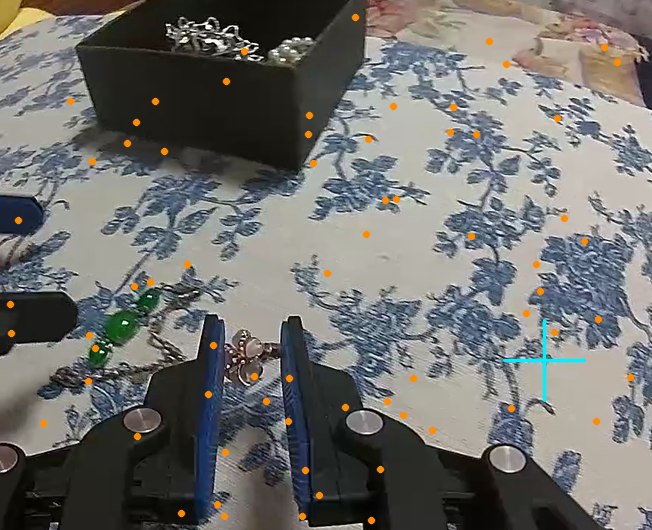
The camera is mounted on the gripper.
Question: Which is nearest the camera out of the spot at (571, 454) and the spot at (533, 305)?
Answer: the spot at (571, 454)

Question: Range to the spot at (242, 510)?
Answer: 12.7cm

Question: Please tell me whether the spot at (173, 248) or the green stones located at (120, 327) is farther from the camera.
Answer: the spot at (173, 248)

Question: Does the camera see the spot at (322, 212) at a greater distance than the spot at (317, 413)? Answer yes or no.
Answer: yes

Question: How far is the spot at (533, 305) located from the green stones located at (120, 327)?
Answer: 16.3cm

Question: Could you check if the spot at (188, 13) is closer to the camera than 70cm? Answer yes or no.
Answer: yes

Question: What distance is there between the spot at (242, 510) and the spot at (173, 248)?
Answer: 11.2cm

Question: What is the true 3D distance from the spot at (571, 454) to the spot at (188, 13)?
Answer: 33.4cm

